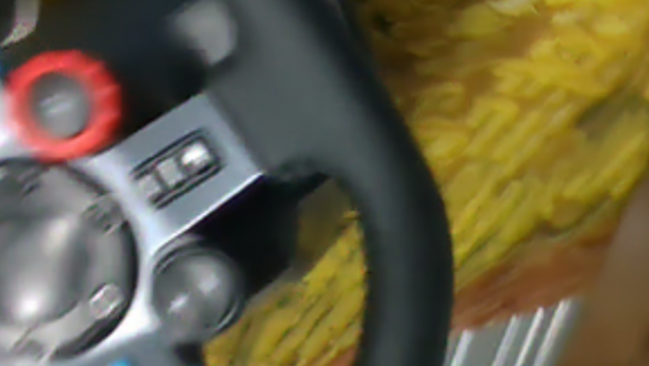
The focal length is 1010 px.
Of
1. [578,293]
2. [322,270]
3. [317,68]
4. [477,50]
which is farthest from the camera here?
[578,293]

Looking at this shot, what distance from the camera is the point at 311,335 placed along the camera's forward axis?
68.8 centimetres

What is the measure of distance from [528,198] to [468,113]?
101 mm

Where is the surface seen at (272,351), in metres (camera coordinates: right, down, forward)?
(-0.034, 0.111, 0.686)

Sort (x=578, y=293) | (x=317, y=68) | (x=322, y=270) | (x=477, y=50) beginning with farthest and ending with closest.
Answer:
1. (x=578, y=293)
2. (x=322, y=270)
3. (x=477, y=50)
4. (x=317, y=68)

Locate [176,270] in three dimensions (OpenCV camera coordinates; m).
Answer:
(-0.044, 0.026, 0.313)

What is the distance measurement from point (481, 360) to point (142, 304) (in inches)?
19.86

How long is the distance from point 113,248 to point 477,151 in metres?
0.342

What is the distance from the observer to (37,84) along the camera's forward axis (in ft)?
1.001

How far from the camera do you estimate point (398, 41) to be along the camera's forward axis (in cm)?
53.6

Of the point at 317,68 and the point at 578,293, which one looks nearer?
the point at 317,68

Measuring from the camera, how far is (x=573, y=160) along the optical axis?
652mm

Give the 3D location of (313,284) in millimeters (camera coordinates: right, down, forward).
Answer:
(-7, 64, 653)

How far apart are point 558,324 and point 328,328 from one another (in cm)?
20.3

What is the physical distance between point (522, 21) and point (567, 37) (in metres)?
0.036

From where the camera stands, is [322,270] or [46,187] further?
[322,270]

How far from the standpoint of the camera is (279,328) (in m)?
0.672

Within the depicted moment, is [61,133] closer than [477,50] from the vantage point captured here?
Yes

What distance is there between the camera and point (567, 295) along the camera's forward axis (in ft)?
2.472

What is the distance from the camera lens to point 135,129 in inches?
12.26

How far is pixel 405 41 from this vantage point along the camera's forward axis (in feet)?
1.764

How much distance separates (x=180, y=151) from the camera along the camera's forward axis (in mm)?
307

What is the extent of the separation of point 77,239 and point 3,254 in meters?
0.024
